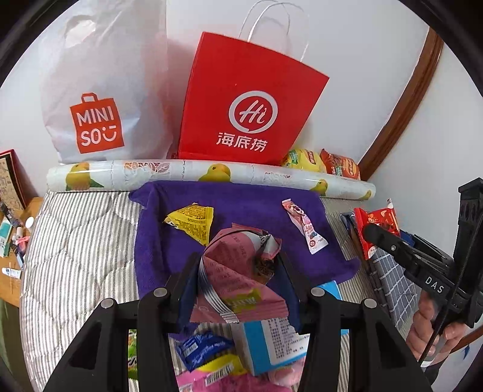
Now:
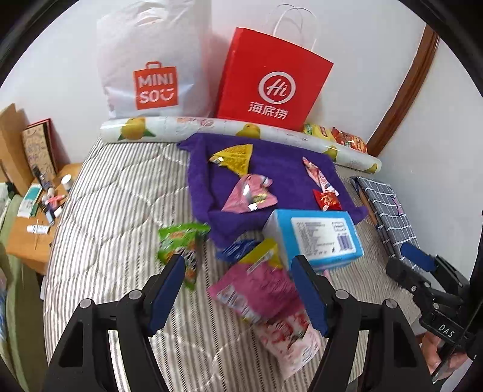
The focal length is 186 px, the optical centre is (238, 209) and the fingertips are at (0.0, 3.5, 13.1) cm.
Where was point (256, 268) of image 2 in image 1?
[214, 383]
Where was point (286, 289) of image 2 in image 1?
out of view
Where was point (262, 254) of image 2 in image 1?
[221, 365]
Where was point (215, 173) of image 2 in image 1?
[171, 238]
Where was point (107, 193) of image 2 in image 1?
[57, 264]
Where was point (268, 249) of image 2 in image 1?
[227, 362]
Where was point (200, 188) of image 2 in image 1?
[148, 267]
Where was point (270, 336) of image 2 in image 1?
out of view
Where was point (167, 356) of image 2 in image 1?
out of view
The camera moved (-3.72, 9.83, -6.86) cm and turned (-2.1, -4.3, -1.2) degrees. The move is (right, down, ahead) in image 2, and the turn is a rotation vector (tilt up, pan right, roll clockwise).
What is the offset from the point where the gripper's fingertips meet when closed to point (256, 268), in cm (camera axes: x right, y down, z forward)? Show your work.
Same point in image 1: (214, 383)
Lens distortion: too large to triangulate
Depth by eye: about 19.5 cm
Right of the camera: about 2.0 cm
Down from the camera: about 6.5 cm
From the fingertips = (right, down, depth) - fingertips = (2.0, 6.5, 19.5) - (0.0, 3.5, 13.1) = (2.0, 3.0, 6.4) cm
Between the fingers? no
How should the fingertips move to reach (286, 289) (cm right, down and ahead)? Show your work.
Same point in image 1: out of view, so can't triangulate
Depth by eye: about 18.0 cm
Right of the camera: about 5.1 cm
Down from the camera: about 8.6 cm
From the fingertips = (right, down, depth) - fingertips = (5.1, 8.6, 18.0) - (0.0, 3.5, 13.1) = (5.1, 5.1, 4.9) cm
Between the fingers? no
